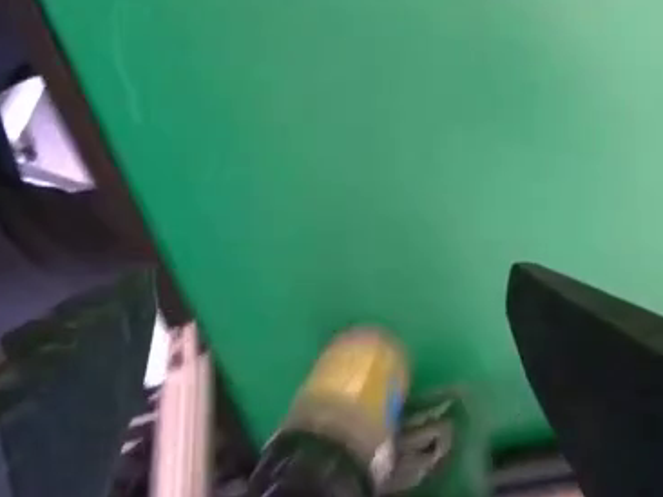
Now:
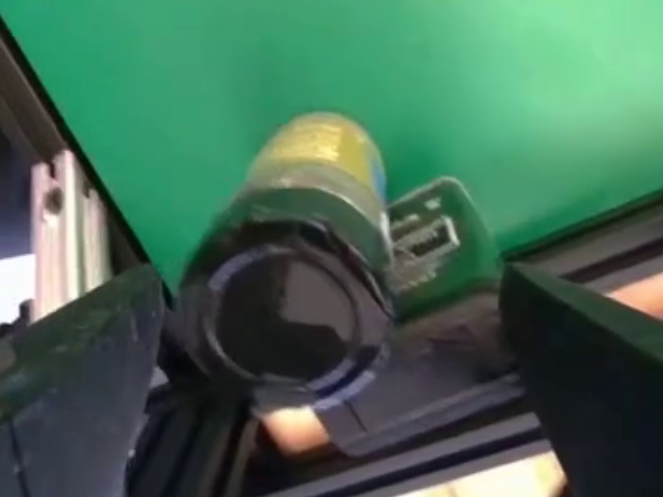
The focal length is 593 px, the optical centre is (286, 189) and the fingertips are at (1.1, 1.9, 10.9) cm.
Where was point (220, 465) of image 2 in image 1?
out of view
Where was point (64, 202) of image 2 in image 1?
[184, 364]
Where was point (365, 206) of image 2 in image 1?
[372, 441]
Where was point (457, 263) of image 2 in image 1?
[437, 478]
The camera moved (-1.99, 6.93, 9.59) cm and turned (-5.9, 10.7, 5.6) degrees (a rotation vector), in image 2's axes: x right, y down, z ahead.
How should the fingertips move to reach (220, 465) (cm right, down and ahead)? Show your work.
In image 1: out of view, so can't triangulate
Estimated depth ≈ 21.0 cm
Right of the camera = (x − centre x) × depth ÷ focal length = (220 − 286) × 21.0 ÷ 593 = -2.3 cm
Down from the camera = (y − centre y) × depth ÷ focal length = (465 − 189) × 21.0 ÷ 593 = 9.8 cm
From the fingertips = (right, down, depth) − fingertips = (-2.3, 9.8, 21.0) − (1.1, 1.9, 10.9) = (-3.4, 7.9, 10.1) cm
Between the fingers? no
